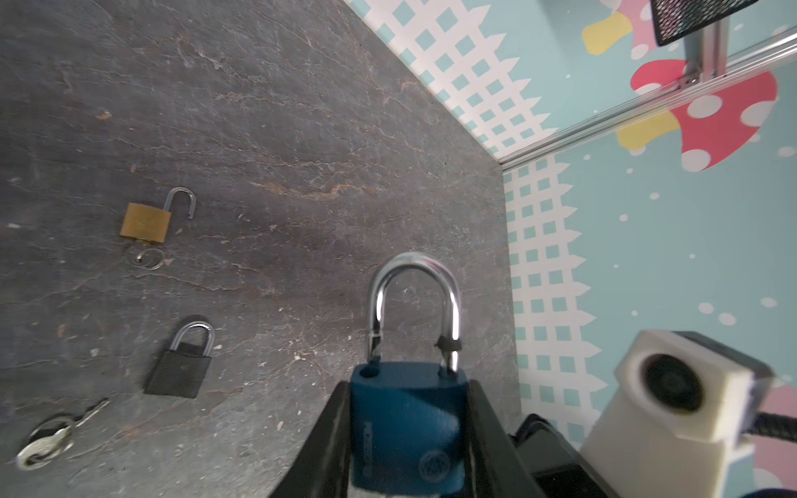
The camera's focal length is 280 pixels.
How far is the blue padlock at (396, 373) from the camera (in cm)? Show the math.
True span ≈ 3.6 cm
Edge pixels: (352, 373), (464, 373)
Span in the image = 464 - 352 = 112 px
Distance = focal length · true span / span in the image = 280 · 3.6 / 112 = 9.0 cm
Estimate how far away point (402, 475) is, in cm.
8.4
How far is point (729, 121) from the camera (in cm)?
52.9
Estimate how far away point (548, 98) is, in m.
0.644
